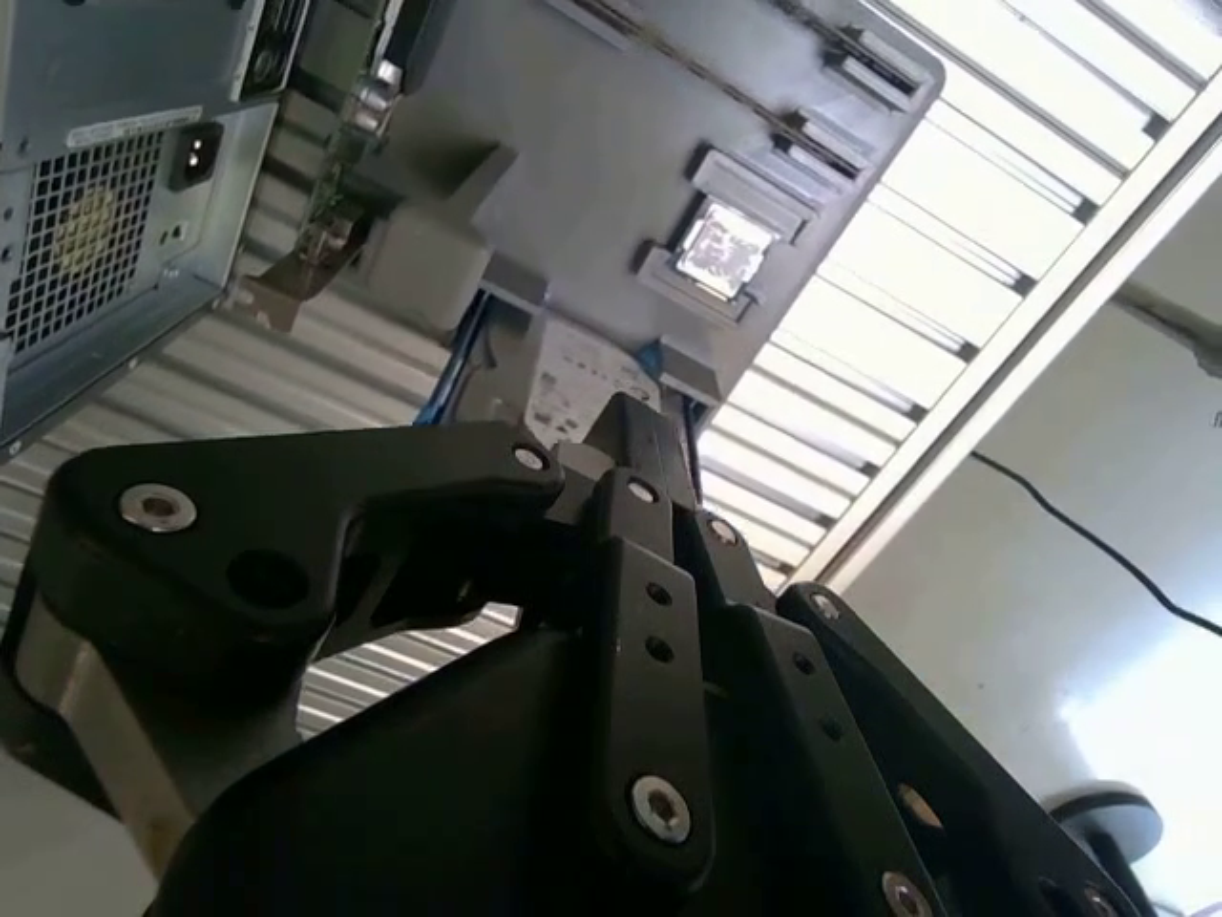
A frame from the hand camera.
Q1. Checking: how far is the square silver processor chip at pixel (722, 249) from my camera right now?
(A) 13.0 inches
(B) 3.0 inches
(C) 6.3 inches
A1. A

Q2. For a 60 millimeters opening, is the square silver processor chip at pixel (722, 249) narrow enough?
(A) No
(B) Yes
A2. B

